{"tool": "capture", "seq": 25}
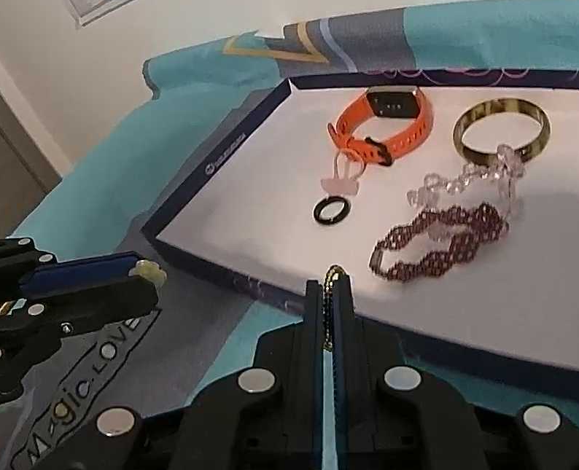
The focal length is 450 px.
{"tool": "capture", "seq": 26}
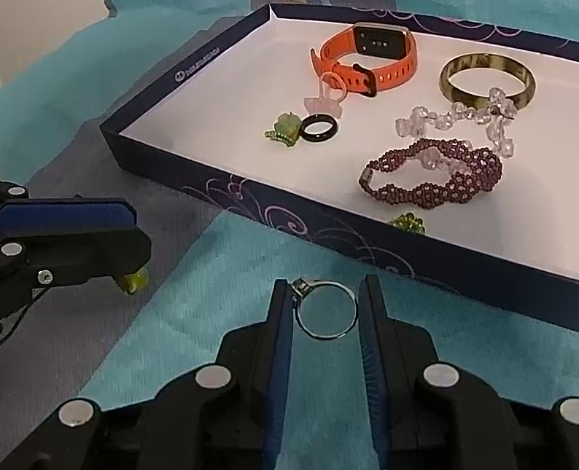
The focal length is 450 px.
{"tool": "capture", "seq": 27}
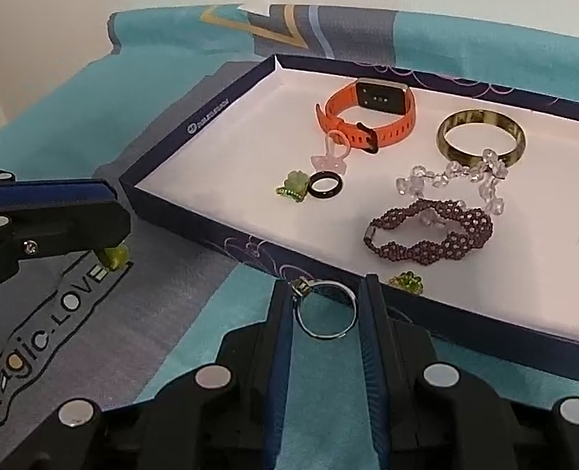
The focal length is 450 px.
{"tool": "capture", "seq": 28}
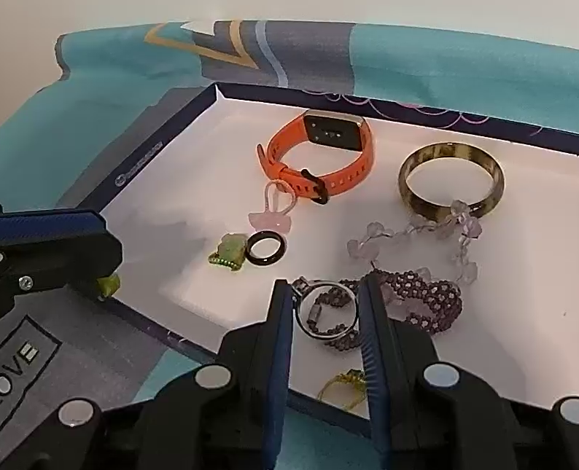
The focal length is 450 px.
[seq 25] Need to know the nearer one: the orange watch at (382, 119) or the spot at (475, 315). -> The spot at (475, 315).
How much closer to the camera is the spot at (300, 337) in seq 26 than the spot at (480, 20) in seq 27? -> 6.1 in.
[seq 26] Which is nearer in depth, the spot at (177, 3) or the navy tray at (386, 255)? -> The navy tray at (386, 255).
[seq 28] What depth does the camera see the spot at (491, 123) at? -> 9.3 in.
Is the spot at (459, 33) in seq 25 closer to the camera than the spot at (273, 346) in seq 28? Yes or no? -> No.
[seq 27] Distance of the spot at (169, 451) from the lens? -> 2.6 in.
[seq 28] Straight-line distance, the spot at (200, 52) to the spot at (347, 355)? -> 13.5 in.
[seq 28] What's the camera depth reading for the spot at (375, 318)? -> 4.0 in.
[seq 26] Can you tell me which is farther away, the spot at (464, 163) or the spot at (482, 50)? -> The spot at (482, 50).
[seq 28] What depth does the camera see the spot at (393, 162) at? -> 10.6 in.
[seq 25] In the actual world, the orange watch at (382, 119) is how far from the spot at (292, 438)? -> 11.0 in.
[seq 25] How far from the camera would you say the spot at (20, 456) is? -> 9.3 in.
